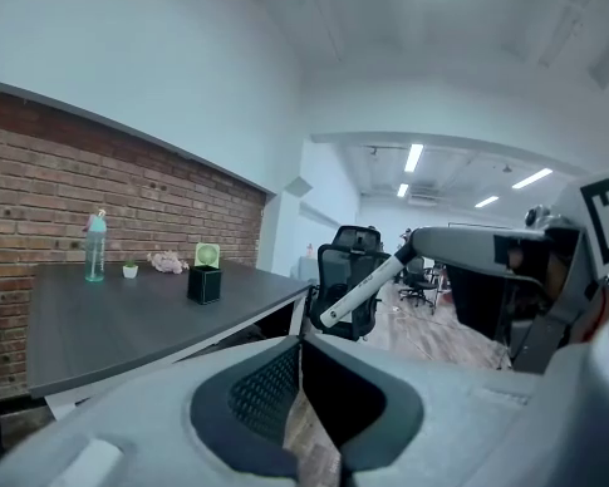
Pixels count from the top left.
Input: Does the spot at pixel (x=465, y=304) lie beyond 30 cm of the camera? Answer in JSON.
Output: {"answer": false}
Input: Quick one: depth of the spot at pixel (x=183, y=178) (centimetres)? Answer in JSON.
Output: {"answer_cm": 107.6}
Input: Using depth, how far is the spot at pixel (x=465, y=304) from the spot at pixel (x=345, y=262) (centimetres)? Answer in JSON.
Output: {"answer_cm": 115.4}
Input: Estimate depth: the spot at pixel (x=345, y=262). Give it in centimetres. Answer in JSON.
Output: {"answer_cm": 128.1}
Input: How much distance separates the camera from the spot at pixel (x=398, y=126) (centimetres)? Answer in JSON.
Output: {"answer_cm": 151.7}
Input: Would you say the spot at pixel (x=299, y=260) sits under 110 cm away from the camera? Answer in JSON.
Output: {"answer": false}
